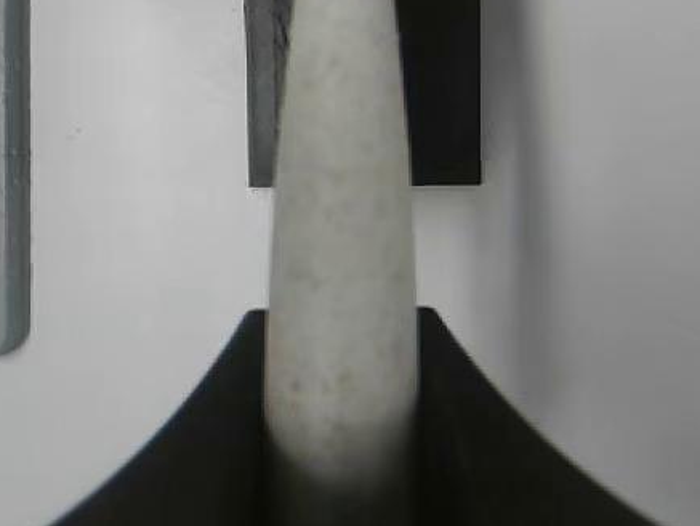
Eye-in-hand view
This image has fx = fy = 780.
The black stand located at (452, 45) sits 27.1 cm from the camera.
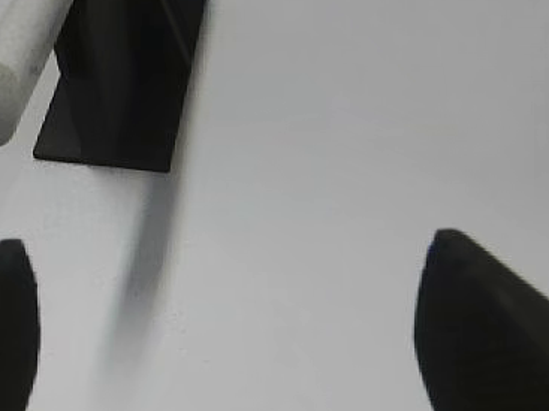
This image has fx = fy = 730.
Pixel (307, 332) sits 39.0 cm from the camera.
